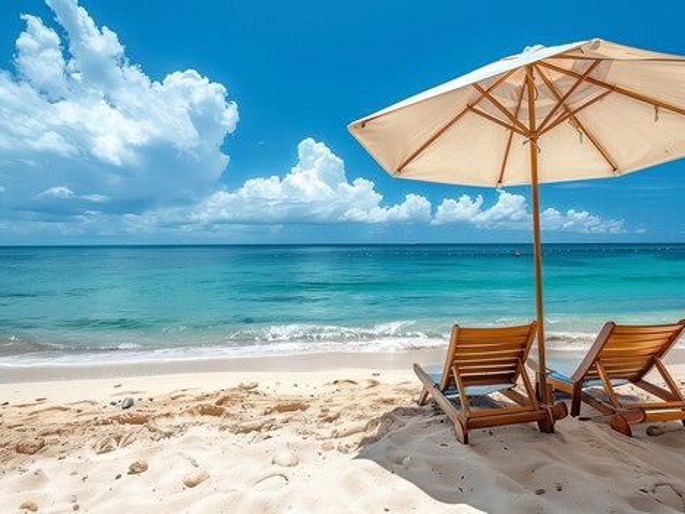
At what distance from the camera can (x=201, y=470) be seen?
3.40 m

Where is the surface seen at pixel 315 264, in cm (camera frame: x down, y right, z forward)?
(92, -319, 5207)

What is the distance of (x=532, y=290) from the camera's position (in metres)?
21.5

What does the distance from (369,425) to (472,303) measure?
1382cm

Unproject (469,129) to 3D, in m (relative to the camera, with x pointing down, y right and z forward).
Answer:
(-1.45, 1.45, 4.75)

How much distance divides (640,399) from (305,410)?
3.77 m

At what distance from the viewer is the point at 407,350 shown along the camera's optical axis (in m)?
9.19

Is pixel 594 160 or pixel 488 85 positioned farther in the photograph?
pixel 594 160

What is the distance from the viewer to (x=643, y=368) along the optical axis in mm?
3959

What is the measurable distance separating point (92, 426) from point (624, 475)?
16.1 feet

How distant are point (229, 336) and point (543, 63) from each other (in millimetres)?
10122

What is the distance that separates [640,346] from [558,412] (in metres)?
1.09

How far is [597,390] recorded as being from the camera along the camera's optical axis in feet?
15.5

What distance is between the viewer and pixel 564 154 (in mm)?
5144

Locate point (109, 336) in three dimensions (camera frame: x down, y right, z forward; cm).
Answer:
(216, -634, 1209)

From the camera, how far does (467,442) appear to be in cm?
344

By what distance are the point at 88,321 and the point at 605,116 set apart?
15.1 metres

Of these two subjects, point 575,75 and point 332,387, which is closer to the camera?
point 575,75

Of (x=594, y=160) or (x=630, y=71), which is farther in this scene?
(x=594, y=160)

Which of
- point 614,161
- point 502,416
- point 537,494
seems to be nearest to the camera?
point 537,494

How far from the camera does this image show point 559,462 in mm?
3080

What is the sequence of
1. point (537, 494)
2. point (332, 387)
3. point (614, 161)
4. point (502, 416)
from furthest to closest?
point (332, 387) > point (614, 161) > point (502, 416) > point (537, 494)

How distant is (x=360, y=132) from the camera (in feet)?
13.4
